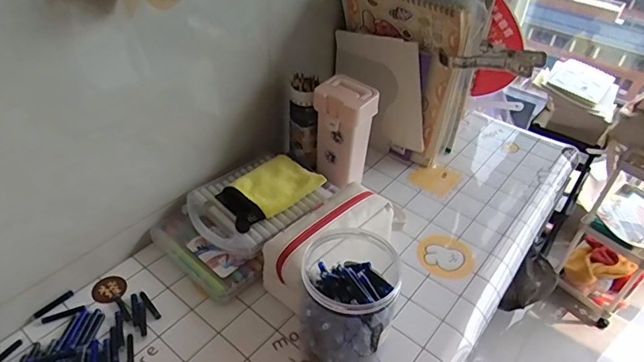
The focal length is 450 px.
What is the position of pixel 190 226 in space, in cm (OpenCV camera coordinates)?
(-18.3, 6.4, 62.9)

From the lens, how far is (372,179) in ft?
2.561

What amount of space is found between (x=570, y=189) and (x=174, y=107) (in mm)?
1408

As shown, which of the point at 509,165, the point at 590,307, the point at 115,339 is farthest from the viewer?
the point at 590,307

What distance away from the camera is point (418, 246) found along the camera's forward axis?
2.196 feet

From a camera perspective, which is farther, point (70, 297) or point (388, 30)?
point (388, 30)

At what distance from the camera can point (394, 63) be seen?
72.8cm

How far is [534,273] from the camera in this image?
2.771 ft

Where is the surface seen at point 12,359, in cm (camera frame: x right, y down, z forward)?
(-34.3, 19.8, 50.0)

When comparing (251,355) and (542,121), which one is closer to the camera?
(251,355)

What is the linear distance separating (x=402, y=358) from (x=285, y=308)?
6.01 inches

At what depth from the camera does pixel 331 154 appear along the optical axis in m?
0.713

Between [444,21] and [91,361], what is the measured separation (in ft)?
2.037

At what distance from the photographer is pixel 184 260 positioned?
595 millimetres

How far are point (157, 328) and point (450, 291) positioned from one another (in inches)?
14.99

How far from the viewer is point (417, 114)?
76.7cm

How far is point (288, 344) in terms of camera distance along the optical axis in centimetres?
53.7

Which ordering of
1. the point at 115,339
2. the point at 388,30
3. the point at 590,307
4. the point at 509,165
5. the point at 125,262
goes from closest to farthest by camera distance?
the point at 115,339 → the point at 125,262 → the point at 388,30 → the point at 509,165 → the point at 590,307

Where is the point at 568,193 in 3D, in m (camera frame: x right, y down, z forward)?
(0.832, 0.043, 1.521)

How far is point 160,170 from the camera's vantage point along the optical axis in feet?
2.008

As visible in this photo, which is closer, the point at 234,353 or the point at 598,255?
the point at 234,353

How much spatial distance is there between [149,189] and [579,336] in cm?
148.9

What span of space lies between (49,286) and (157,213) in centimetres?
15.6
